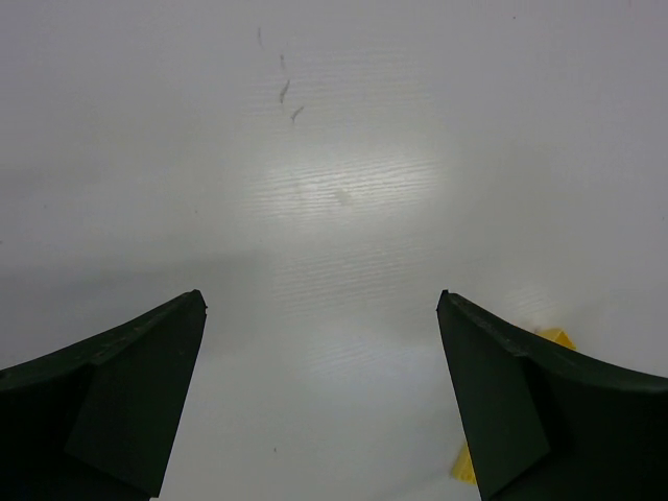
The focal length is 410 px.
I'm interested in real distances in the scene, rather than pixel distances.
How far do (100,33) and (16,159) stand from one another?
0.093m

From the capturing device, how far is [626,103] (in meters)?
0.413

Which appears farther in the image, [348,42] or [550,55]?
[550,55]

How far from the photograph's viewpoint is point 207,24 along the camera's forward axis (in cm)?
27.3

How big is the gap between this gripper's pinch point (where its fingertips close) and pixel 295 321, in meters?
0.173

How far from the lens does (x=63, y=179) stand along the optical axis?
25.4 centimetres

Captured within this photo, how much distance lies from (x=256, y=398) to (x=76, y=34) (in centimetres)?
27.2

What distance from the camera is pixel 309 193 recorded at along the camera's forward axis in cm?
30.9

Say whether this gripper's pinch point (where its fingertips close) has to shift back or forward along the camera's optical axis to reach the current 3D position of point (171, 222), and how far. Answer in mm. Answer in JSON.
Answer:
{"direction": "forward", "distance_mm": 129}

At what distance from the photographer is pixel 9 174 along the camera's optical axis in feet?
0.801

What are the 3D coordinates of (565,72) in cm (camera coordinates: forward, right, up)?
(38.2, 21.4, 16.8)

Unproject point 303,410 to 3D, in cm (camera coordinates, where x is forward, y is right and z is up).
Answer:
(32.7, -2.8, -12.8)

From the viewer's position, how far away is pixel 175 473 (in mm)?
297

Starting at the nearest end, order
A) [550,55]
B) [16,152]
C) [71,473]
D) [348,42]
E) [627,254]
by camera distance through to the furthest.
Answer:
1. [71,473]
2. [16,152]
3. [348,42]
4. [550,55]
5. [627,254]

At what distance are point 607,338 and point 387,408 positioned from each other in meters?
0.269

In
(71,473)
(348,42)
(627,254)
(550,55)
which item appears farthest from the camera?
(627,254)

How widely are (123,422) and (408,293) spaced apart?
0.277m

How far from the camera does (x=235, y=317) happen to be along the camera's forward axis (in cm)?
30.0

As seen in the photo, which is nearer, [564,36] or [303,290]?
[303,290]

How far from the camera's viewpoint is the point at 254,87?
287mm

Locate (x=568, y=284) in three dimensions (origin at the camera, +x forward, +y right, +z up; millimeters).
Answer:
(412, 234, -34)

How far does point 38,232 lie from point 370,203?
227 mm

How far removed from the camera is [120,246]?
0.269 meters

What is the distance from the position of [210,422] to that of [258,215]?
0.516 feet

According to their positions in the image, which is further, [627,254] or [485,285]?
[627,254]

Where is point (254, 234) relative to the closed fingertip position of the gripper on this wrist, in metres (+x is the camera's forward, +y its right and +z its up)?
(0.149, -0.054, 0.031)

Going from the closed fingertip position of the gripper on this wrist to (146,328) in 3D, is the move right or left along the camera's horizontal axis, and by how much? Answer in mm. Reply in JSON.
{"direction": "left", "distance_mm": 44}
